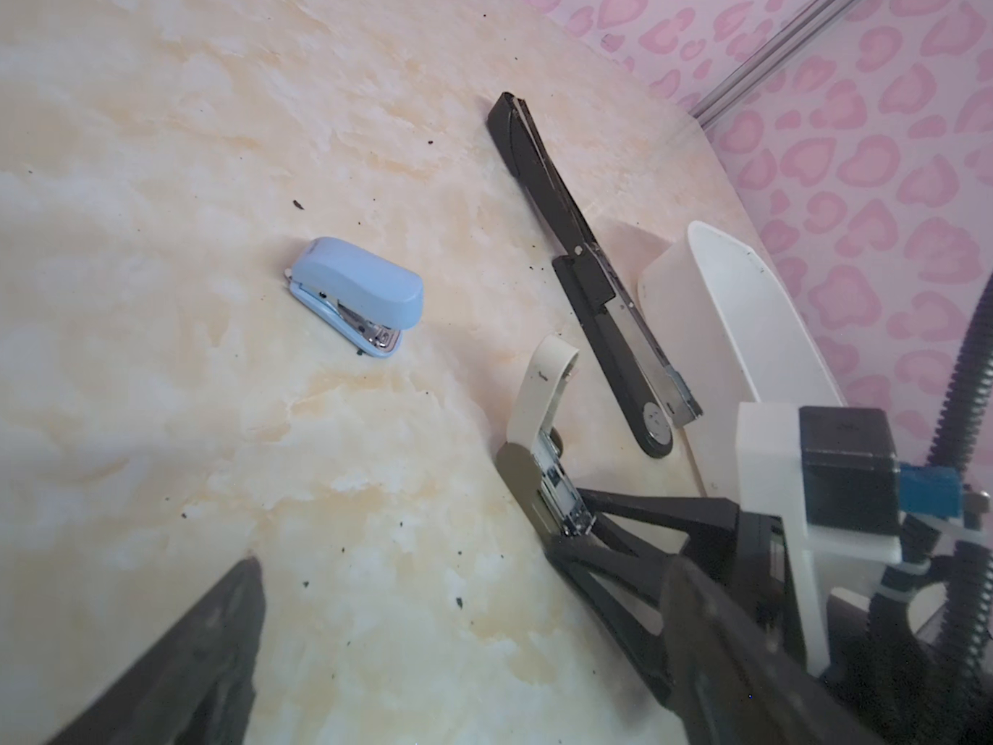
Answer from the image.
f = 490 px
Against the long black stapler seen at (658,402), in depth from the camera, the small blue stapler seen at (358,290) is closer.
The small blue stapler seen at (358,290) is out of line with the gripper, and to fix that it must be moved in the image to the right.
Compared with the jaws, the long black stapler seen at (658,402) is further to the right in the image.
